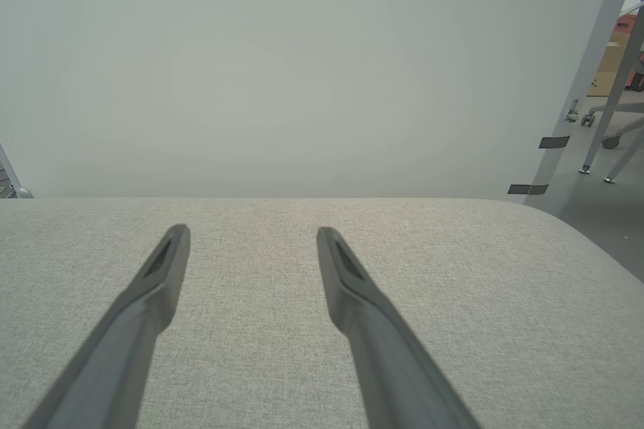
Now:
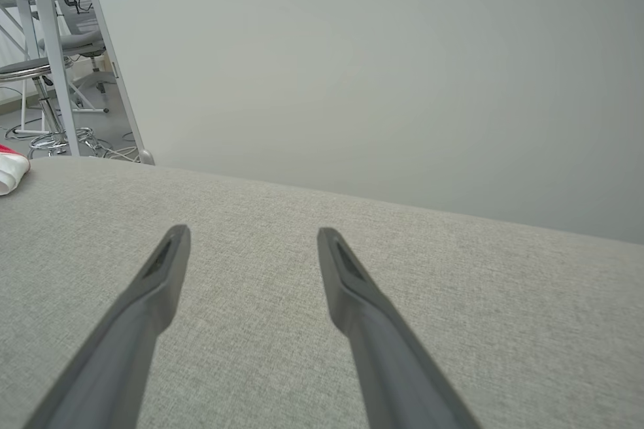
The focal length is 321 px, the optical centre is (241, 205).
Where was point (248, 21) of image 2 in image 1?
[107, 76]
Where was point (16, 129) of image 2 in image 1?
out of view
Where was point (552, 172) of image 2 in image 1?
[320, 164]
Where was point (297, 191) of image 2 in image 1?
[160, 198]
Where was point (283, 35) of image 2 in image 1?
[137, 87]
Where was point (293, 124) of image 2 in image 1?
[156, 151]
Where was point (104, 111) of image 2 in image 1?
out of view
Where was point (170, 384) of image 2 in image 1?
[92, 306]
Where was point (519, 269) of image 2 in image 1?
[276, 217]
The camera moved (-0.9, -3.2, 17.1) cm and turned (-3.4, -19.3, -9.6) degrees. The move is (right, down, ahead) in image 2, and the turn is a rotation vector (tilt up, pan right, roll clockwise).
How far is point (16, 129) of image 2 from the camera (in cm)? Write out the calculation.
Same point in image 1: out of view, so can't triangulate
Depth by eye ≈ 212.6 cm
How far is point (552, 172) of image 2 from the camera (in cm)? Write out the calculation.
Same point in image 1: (320, 164)
Lens distortion: too large to triangulate
Depth by eye ≈ 38.6 cm
